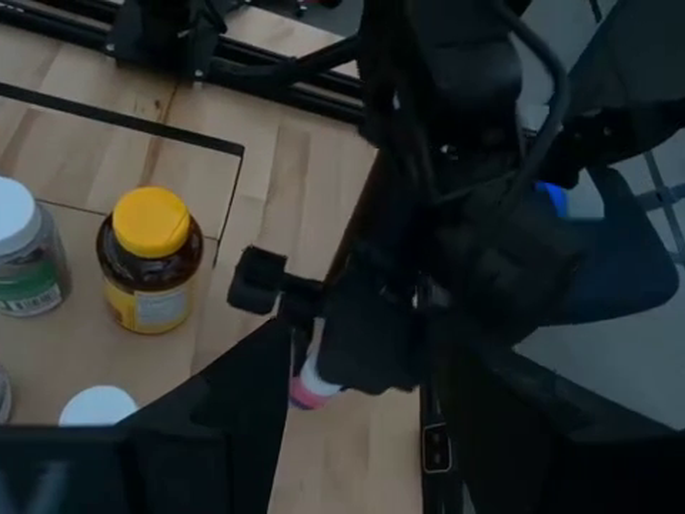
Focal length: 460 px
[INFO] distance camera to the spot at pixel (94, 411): 26 centimetres
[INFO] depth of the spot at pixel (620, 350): 172 centimetres
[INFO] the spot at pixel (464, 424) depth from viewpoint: 9 centimetres
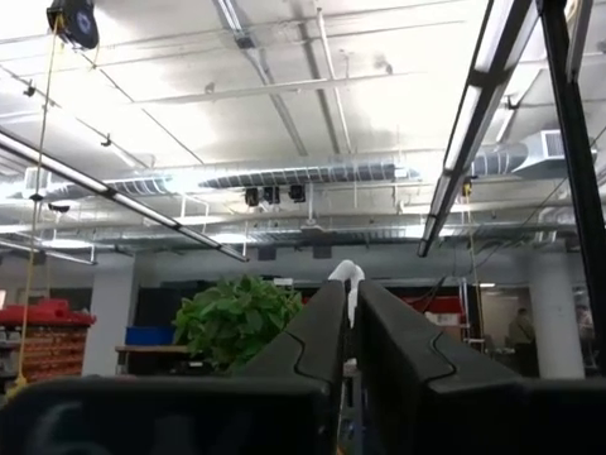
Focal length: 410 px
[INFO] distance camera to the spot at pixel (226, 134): 371 centimetres
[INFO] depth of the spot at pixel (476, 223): 484 centimetres
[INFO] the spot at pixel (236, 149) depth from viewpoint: 393 centimetres
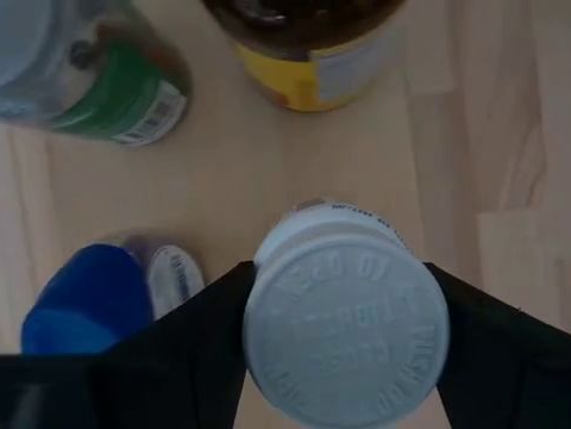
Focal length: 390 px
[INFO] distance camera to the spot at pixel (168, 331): 7 centimetres
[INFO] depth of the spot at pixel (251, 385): 21 centimetres
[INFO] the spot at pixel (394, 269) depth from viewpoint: 8 centimetres
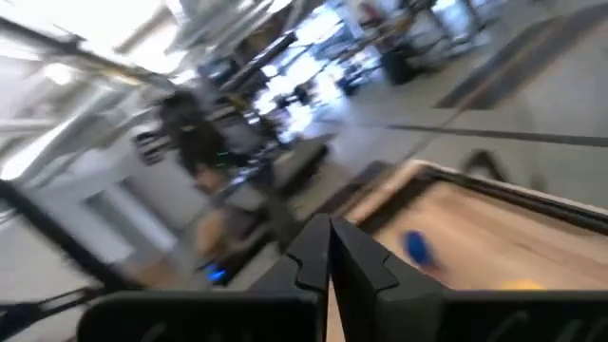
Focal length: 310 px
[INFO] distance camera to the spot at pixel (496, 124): 236 centimetres
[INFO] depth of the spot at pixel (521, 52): 305 centimetres
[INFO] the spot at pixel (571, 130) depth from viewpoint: 180 centimetres
